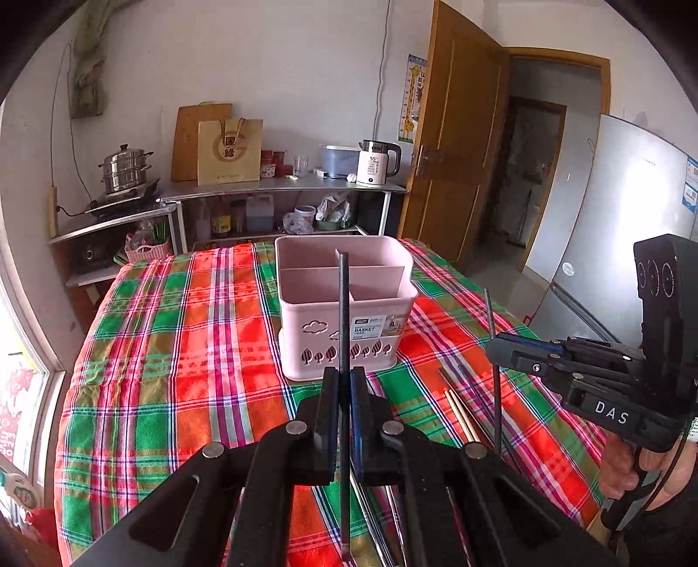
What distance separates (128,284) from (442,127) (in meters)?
1.523

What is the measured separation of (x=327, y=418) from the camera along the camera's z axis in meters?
0.084

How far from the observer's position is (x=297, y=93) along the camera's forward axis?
1150mm

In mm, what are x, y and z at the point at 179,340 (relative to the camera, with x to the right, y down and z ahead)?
(-231, 49, 321)

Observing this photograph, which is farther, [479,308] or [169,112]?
[169,112]

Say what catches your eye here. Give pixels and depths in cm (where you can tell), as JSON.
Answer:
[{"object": "door", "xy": [453, 144], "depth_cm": 125.0}, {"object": "plaid cloth", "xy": [174, 349], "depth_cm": 30.6}, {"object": "fridge", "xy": [619, 227]}, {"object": "pink divided basket", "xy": [314, 343], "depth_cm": 28.2}, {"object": "metal shelf", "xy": [283, 187], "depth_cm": 105.6}]

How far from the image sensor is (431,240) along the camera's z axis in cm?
162.6

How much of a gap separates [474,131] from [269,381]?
1.758m

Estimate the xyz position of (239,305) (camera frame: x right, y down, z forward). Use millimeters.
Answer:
(-167, 0, 401)

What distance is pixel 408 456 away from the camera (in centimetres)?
6.6

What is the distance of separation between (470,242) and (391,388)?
189.7 cm

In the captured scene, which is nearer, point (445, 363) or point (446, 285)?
point (445, 363)

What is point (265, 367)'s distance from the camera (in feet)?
1.015

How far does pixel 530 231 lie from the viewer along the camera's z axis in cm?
322.9

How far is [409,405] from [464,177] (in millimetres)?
1628

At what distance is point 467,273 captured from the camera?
2251mm

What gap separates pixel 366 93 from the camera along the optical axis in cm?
127.3

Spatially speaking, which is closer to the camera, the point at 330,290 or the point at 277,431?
the point at 277,431
